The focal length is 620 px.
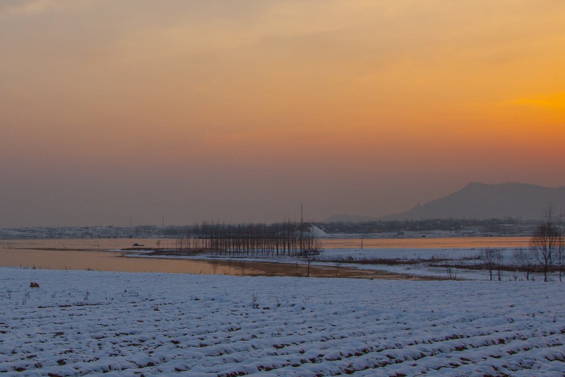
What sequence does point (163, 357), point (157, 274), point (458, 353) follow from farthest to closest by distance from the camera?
1. point (157, 274)
2. point (458, 353)
3. point (163, 357)

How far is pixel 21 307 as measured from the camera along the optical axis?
20066 millimetres

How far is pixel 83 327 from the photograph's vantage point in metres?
16.6

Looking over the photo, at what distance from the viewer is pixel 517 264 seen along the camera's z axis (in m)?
74.8

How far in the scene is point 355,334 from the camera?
704 inches

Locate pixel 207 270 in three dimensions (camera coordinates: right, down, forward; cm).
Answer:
(-795, 840, 6267)

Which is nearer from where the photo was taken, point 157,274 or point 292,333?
point 292,333

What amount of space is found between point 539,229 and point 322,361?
266 ft

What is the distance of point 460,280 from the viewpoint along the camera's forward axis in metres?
43.6

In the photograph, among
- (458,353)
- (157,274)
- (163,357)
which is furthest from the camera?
(157,274)

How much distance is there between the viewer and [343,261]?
80602 mm

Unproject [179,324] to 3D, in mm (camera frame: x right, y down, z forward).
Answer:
(-3141, 4048, 18089)

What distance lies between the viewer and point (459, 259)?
84732mm

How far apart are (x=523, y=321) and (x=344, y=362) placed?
9.99m

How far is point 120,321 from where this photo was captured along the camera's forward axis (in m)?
18.2

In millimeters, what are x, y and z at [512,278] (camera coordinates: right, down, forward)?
(15506, 6477, 50339)

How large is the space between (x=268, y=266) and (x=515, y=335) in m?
50.4

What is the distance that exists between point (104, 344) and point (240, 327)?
4.65 meters

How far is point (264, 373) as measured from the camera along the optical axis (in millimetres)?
12659

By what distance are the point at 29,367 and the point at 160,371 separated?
2.66m

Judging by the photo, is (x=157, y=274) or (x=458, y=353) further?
(x=157, y=274)

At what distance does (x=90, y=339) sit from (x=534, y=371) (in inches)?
387
